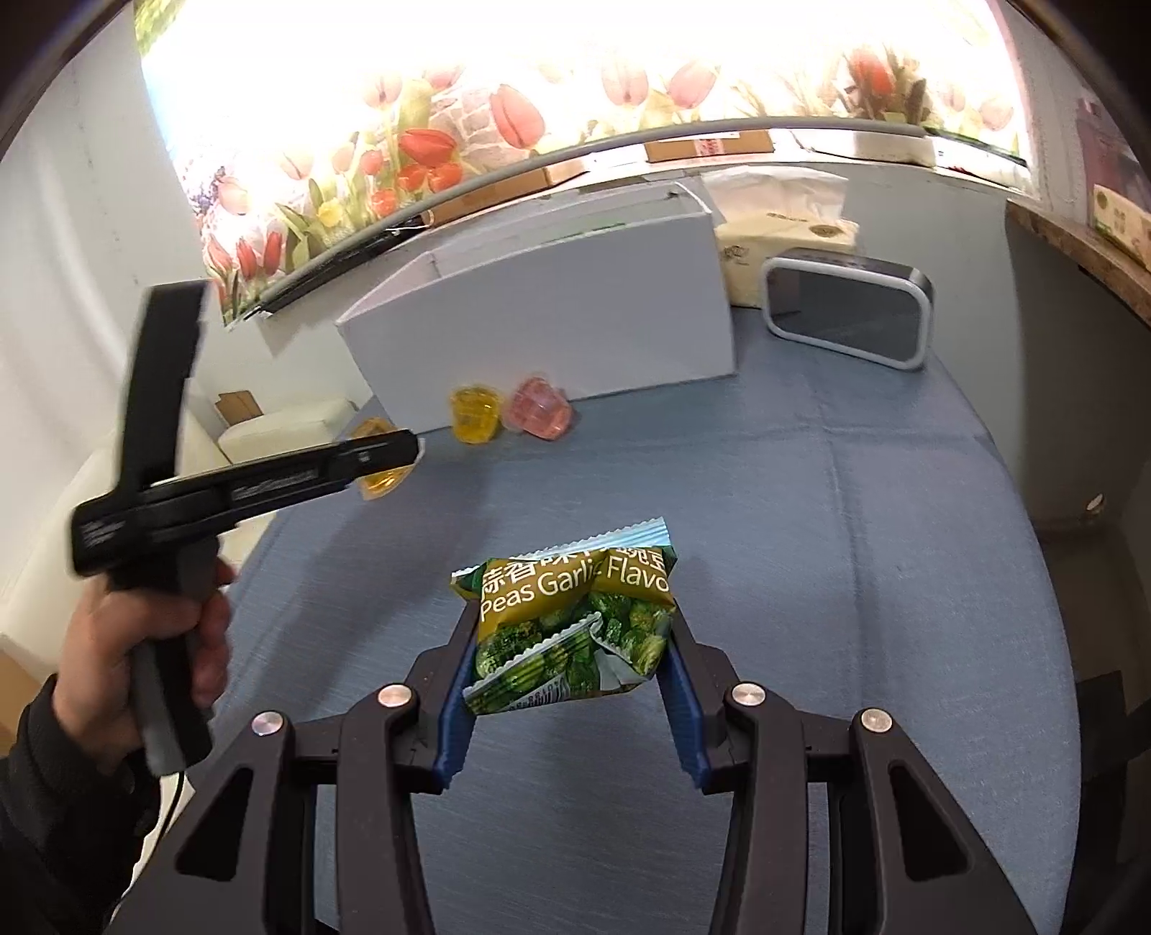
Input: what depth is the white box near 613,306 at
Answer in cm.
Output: 27.0 centimeters.
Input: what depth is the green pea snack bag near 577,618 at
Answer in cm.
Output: 10.2 centimeters.
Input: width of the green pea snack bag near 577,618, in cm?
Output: 4.7 centimeters.
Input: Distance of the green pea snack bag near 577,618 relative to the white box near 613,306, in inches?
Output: 9.0 inches.
